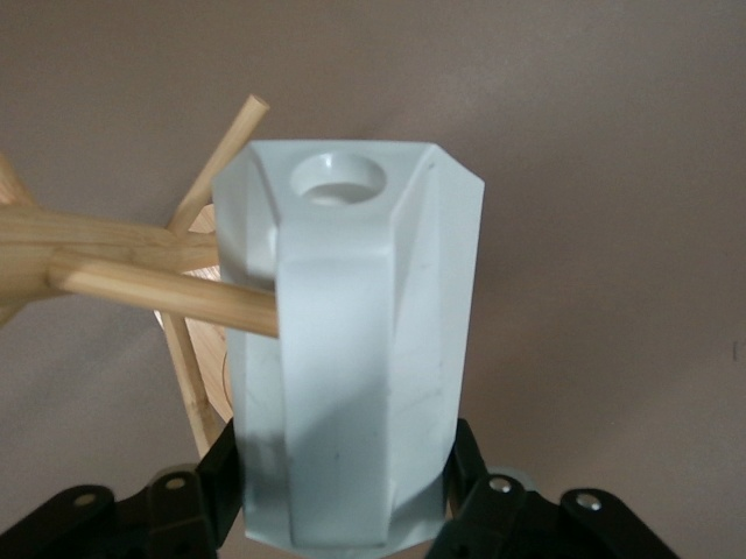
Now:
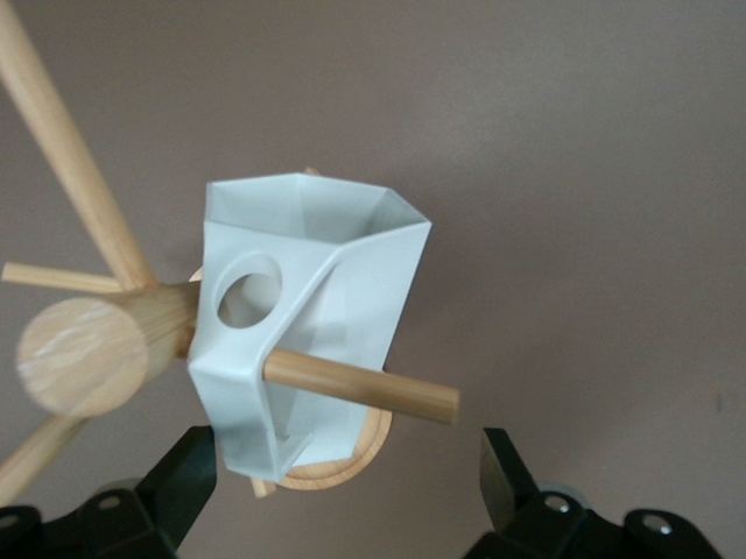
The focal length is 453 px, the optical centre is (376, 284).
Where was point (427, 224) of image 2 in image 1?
moved
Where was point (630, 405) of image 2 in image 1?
[638, 358]
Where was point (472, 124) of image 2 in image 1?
[455, 61]
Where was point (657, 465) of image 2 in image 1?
[669, 419]
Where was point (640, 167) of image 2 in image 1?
[642, 99]
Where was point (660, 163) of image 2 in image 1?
[664, 94]
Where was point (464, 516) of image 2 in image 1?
hidden
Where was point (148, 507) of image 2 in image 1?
on the gripper
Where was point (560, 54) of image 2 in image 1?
out of view
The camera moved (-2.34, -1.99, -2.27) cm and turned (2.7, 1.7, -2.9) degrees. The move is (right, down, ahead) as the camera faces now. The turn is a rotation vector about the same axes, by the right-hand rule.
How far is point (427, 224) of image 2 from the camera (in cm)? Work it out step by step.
Same point in image 1: it moved, so can't triangulate
Depth by eye: about 14.5 cm
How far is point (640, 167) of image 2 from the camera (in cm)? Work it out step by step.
Same point in image 1: (642, 99)
Lens distortion: small
Without the rotation = (642, 99) rotated by (-2.7, -1.7, 2.9) degrees = (628, 139)
Parallax in y = 139 - 167 = -28 px
Pixels from centre = 139 - 284 = -145 px
Depth = (focal length * move down - pixels from centre * move ahead) / parallax = (453 * (-1.99) - (-145) * (-2.27)) / (-28) = (-901.47 - 329.15) / (-28) = -1230.62 / (-28) = 44.0 cm
